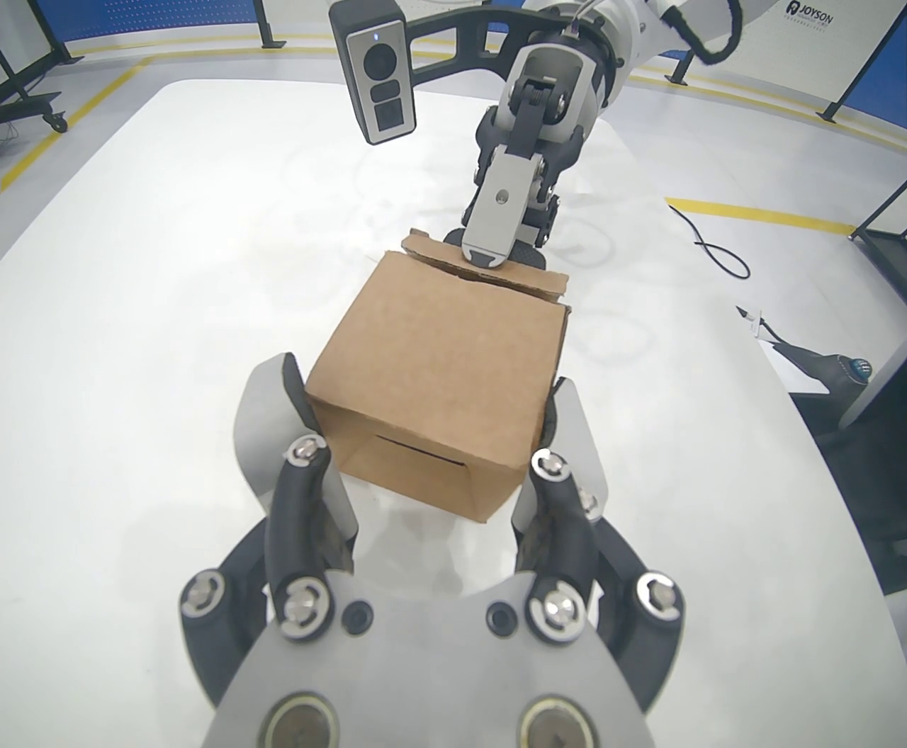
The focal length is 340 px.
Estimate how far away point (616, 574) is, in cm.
7.5
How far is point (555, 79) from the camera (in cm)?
15.4
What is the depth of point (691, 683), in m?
0.139
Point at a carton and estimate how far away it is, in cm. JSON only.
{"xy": [440, 346], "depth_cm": 12.2}
